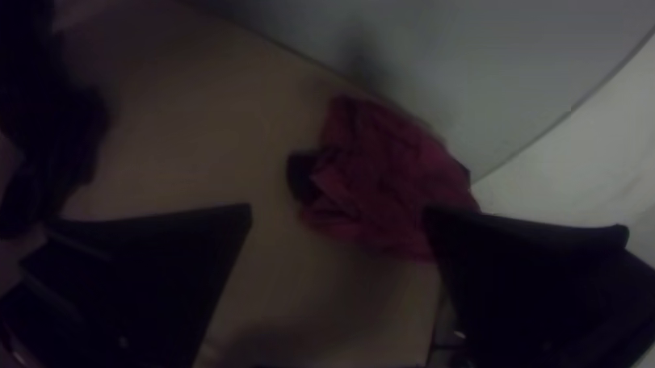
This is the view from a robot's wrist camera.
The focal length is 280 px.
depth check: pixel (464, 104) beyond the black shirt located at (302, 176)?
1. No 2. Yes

2.

